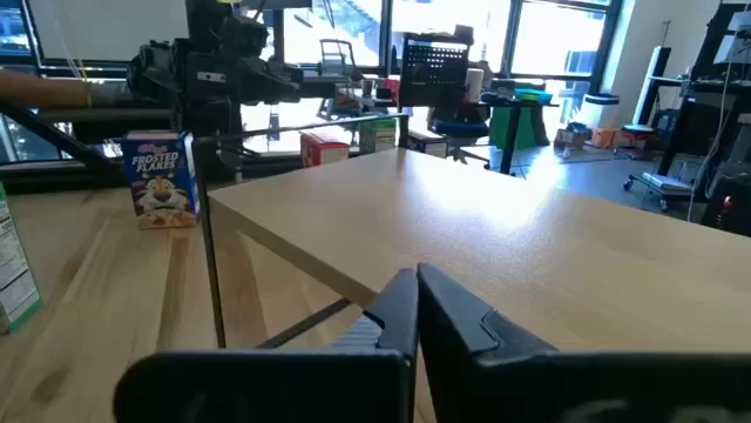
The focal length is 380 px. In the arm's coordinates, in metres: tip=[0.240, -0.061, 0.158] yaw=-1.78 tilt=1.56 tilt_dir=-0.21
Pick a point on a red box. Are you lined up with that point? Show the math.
Red box: at (324, 150)
Spot straight below the gripper: (408, 363)
Gap right in the picture: about -0.079 m
Gap up in the picture: about 0.381 m
Picture right, in the arm's axes = (cos(yaw), sin(yaw)) = (cos(-1.78), sin(-1.78)) = (-0.208, -0.978)
Picture up, in the arm's axes = (-sin(yaw), cos(yaw)) = (0.978, -0.208)
Move = gap right * picture right + gap up * picture up = -0.079 * (-0.208, -0.978) + 0.381 * (0.978, -0.208) = (0.389, -0.002) m
Target = tip + move = (0.240, -0.061) + (0.389, -0.002) = (0.629, -0.063) m
Distance to move = sqrt(0.389^2 + (-0.002)^2) = 0.389 m
Lined up (within 0.02 m)? 0.389 >= 0.02, so no
